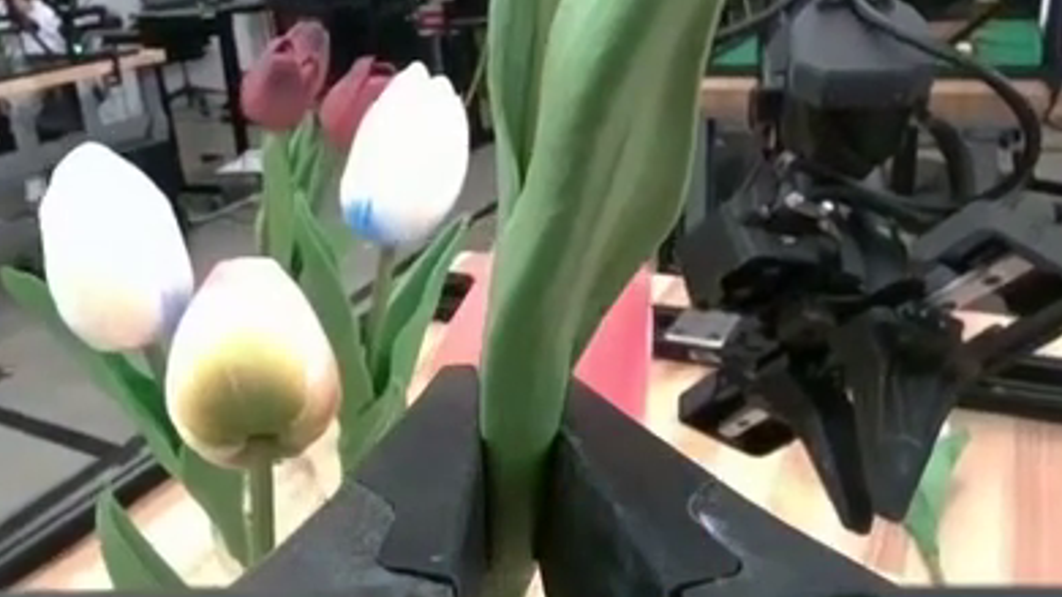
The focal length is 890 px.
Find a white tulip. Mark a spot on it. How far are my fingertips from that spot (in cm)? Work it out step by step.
Where the fingertips would meet: at (507, 414), depth: about 11.0 cm
White tulip: at (118, 263), depth: about 19.6 cm
Ahead = object depth - fingertip depth = 19.6 - 11.0 = 8.6 cm
Right of the fingertips: about -7.8 cm
Down from the fingertips: about -1.8 cm
Straight-line distance = sqrt(ahead^2 + right^2 + down^2) = sqrt(8.6^2 + (-7.8)^2 + (-1.8)^2) = 11.7 cm
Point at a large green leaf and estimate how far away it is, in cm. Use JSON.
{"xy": [123, 377], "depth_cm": 22.7}
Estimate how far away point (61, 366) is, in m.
2.944
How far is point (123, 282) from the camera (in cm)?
19.7
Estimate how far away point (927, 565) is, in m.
0.510
